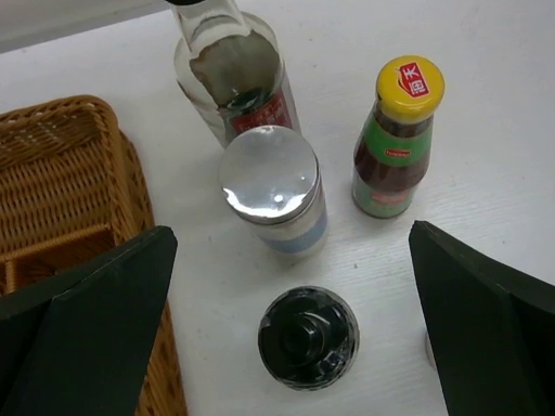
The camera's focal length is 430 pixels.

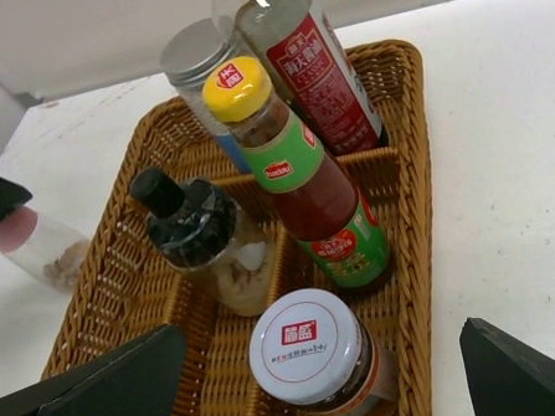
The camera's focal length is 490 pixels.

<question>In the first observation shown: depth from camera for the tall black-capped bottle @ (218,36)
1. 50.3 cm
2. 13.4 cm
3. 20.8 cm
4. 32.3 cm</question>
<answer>3</answer>
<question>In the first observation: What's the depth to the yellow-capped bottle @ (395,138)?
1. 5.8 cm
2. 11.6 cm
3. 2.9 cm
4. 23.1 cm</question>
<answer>4</answer>
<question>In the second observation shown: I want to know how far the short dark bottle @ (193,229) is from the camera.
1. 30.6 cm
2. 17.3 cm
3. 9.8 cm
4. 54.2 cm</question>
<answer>1</answer>
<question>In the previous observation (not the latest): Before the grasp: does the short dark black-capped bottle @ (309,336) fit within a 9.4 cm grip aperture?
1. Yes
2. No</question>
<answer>1</answer>
